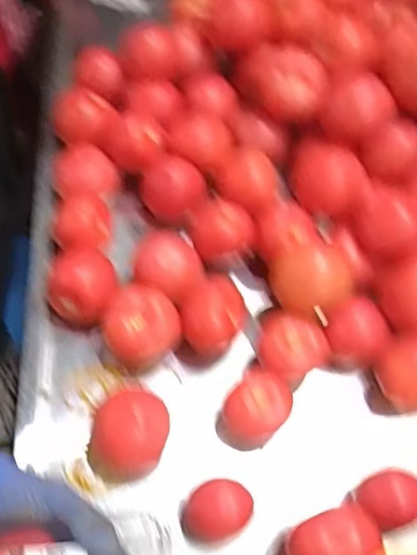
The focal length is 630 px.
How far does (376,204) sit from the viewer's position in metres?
0.622

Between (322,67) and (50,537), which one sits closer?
(50,537)

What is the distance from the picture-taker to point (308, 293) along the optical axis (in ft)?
1.975

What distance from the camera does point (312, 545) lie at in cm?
49.5

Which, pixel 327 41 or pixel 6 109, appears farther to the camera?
pixel 6 109

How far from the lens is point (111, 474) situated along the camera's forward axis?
535mm

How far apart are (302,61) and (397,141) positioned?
0.125 m

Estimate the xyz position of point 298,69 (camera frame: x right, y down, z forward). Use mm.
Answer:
(89, -210, 672)

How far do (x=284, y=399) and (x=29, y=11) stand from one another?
0.660 metres

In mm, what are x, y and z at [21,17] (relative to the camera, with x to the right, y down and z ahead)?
(-262, -361, 882)

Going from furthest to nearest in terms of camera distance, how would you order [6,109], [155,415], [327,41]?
[6,109]
[327,41]
[155,415]

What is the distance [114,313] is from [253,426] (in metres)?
0.159

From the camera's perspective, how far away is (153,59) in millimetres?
706

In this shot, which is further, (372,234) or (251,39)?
(251,39)

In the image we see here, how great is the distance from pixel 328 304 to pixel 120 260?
0.232 meters

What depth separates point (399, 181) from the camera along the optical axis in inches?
25.33

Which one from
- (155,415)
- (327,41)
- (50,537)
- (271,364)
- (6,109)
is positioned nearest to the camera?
(50,537)

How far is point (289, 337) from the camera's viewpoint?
23.08 inches

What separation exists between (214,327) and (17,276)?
222 mm

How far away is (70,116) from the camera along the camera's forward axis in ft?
2.167

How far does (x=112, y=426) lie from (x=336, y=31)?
1.467 ft

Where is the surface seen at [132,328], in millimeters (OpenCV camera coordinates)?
(-69, 47, 562)

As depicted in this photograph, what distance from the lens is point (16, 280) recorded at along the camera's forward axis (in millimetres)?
648
